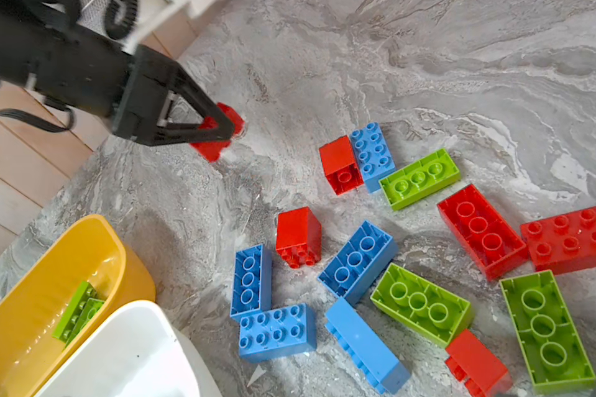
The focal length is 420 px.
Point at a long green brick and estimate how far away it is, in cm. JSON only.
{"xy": [408, 297], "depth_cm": 30.8}
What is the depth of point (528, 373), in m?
0.245
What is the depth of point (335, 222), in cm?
40.6
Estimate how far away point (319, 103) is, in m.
0.520
